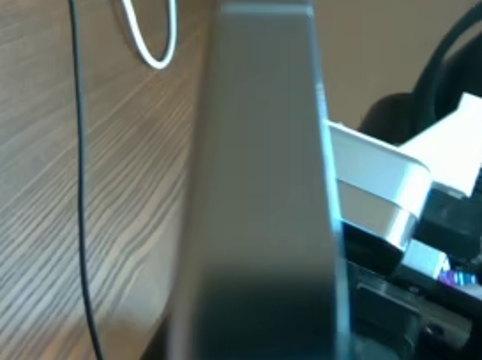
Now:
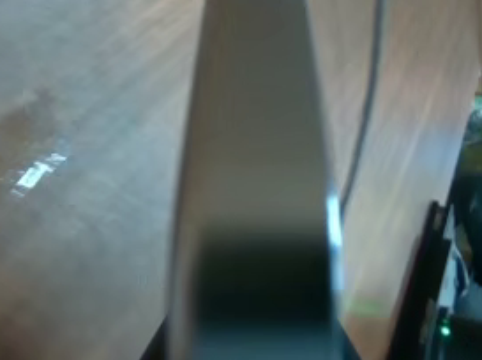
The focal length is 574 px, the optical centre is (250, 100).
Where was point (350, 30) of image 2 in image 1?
[60, 87]
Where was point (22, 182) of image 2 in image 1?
out of view
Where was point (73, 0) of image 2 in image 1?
out of view
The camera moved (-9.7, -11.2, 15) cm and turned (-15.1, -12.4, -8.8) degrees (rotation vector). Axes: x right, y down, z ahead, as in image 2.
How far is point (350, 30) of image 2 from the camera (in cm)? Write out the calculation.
In image 1: (60, 87)
Lens distortion: small
Without the rotation = (60, 87) rotated by (15.1, 12.4, 8.8) degrees = (201, -85)
Disparity in x = 201 - 350 = -149 px
Pixels from centre = 201 - 250 = -49 px
Depth = (focal length * move right - pixels from centre * move ahead) / disparity = (574 * (-9.7) - (-49) * 15) / (-149) = (-5567.8 - (-735)) / (-149) = -4832.8 / (-149) = 32.4 cm
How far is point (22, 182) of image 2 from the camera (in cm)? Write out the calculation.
In image 1: out of view, so can't triangulate
Depth by eye ≈ 13.0 cm
